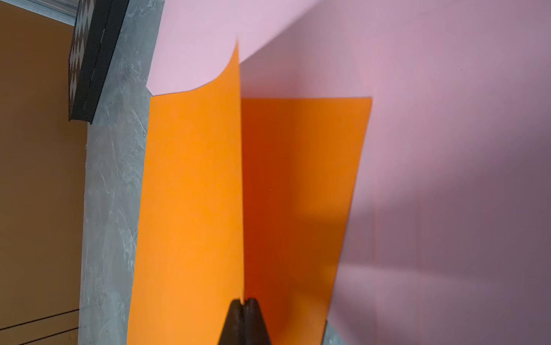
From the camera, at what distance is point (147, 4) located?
0.270 meters

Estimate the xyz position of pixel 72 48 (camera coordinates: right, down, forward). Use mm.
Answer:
(-407, -232, 455)

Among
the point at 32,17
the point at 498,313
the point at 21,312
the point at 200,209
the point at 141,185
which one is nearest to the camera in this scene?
the point at 498,313

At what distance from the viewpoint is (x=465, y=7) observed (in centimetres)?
8.0

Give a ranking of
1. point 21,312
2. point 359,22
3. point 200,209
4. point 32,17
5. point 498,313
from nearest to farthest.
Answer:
point 498,313 < point 359,22 < point 200,209 < point 21,312 < point 32,17

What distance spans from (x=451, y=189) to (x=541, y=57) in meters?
0.036

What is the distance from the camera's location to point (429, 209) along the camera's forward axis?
8.6 cm

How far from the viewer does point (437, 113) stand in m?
0.084

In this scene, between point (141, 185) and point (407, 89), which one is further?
point (141, 185)

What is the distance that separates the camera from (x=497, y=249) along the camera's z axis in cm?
7.6

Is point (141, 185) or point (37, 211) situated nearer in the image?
point (141, 185)

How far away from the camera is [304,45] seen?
4.60 inches

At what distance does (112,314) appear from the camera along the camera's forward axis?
30.6 centimetres

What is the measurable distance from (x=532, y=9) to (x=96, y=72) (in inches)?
19.30

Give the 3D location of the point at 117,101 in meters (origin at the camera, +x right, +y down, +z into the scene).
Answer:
(-0.229, -0.095, 0.338)

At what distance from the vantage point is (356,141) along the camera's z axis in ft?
0.328

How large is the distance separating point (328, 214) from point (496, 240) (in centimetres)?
4.9

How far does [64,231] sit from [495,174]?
0.669 meters

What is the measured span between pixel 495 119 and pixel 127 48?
0.381 m

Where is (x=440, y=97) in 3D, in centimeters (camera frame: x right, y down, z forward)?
(4.9, -2.1, 8.4)

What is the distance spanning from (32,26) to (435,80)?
2.440 feet

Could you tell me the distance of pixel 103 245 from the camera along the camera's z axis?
1.163 ft

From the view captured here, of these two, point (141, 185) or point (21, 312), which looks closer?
point (141, 185)
